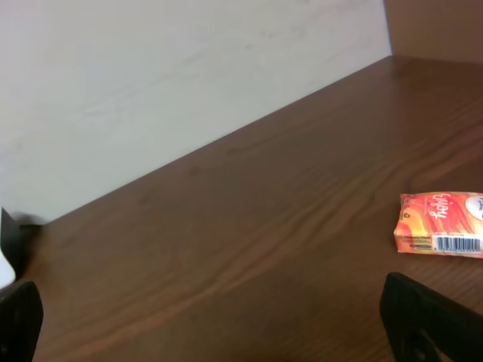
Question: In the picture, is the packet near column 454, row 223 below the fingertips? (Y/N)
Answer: N

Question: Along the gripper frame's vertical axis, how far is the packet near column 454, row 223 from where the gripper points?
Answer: down by 6.1 centimeters

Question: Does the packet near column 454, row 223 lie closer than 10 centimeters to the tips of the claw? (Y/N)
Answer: N

